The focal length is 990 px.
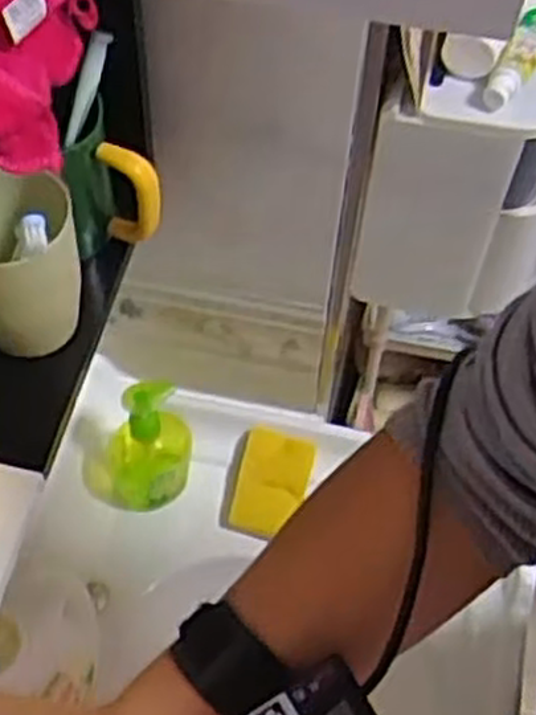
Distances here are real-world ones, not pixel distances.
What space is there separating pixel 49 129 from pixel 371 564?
24.8 centimetres

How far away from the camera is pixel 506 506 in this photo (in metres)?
0.435

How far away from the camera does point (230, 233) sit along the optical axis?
80.6 centimetres

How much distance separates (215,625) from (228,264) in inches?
17.07

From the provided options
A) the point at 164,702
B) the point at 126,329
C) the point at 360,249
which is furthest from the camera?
the point at 126,329

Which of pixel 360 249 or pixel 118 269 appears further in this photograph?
pixel 360 249

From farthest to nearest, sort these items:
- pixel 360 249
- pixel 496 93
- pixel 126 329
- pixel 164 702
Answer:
1. pixel 126 329
2. pixel 360 249
3. pixel 496 93
4. pixel 164 702

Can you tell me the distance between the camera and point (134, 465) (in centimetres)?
95.7

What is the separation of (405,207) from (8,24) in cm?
38.4

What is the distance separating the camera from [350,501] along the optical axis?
0.465 meters

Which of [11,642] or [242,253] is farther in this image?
[242,253]

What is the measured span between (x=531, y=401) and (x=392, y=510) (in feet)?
0.315

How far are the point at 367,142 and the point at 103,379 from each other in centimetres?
39.9

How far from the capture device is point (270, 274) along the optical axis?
0.839m

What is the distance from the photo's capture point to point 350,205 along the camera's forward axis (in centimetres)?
76.1

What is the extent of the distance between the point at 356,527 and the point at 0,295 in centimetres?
25.0

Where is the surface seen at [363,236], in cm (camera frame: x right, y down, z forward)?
(7.3, -9.4, 78.5)

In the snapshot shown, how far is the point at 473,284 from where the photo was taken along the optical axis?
0.819m

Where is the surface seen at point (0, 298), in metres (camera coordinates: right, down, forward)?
(-0.155, -0.034, 0.568)

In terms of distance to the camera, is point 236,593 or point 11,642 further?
point 11,642

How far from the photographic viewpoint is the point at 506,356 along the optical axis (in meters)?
0.404

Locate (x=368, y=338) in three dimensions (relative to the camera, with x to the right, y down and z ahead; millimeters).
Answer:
(133, -25, 1340)

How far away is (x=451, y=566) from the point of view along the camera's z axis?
46.0 cm
